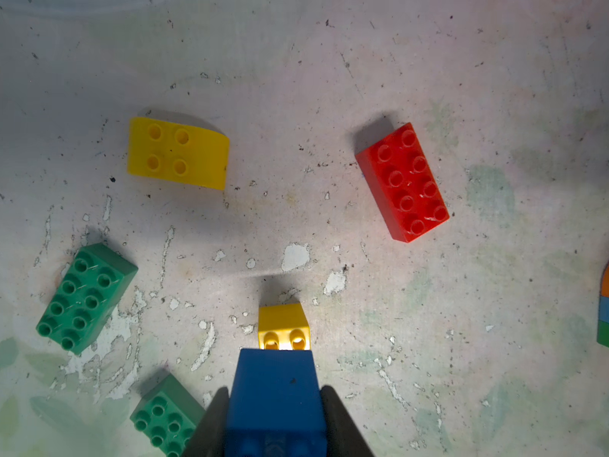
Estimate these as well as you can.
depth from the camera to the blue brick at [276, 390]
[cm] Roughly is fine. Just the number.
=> 8
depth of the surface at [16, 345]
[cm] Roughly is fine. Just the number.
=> 16
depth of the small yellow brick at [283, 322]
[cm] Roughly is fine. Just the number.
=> 16
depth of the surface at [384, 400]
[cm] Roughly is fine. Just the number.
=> 21
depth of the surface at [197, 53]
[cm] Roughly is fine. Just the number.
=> 16
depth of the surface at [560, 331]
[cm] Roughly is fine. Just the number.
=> 22
